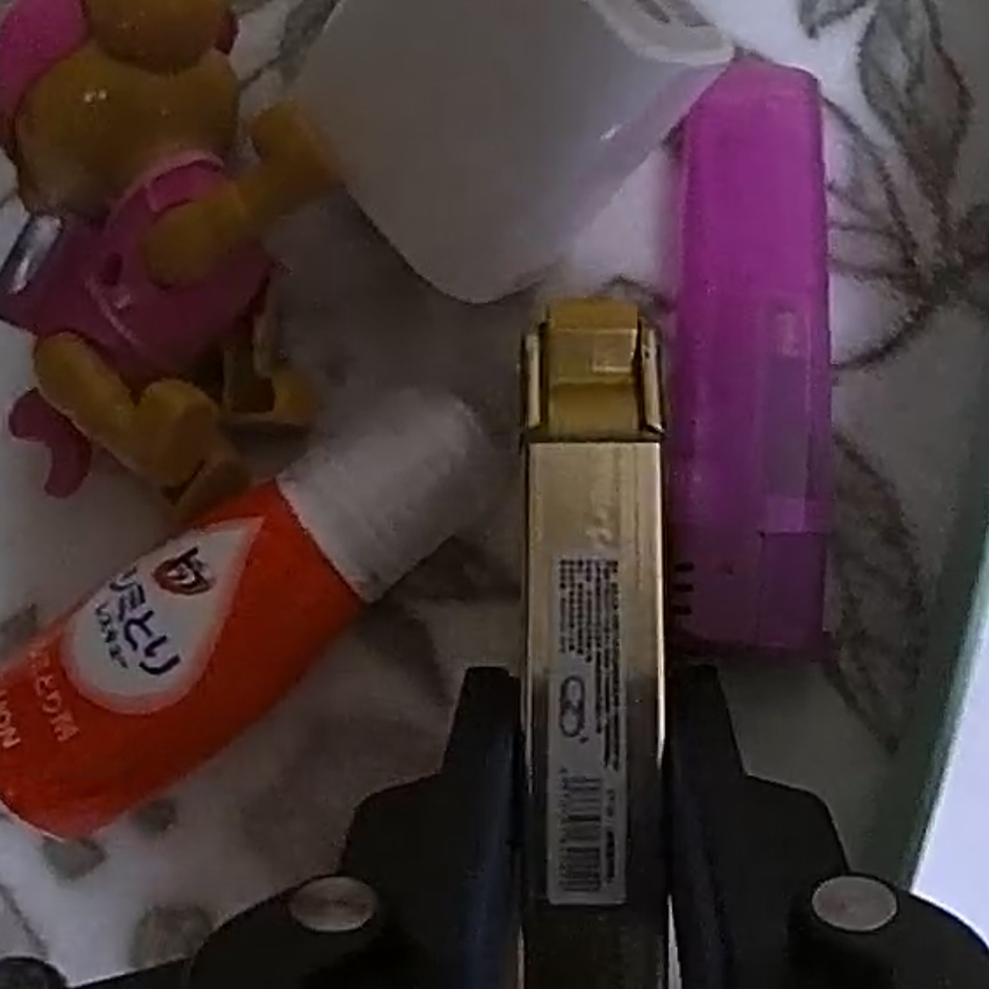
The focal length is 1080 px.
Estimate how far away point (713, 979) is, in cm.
7.4
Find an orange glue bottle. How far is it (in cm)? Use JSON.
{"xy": [193, 639], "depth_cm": 11.6}
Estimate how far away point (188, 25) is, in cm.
12.7
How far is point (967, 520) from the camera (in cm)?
12.4
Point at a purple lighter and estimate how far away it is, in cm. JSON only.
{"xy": [748, 410], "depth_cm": 13.1}
